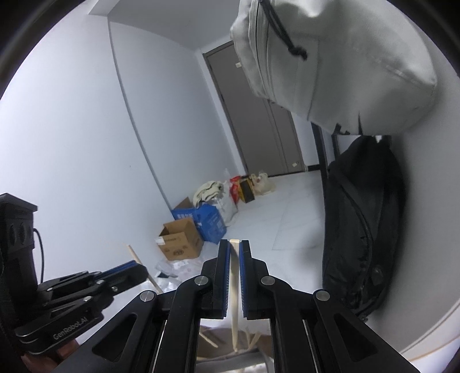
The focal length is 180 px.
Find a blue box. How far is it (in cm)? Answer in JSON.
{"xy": [206, 217], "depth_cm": 134.0}
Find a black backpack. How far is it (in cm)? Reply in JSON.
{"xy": [364, 190], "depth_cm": 21.4}
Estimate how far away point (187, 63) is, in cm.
167.3
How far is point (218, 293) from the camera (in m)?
0.081
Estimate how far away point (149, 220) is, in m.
1.159
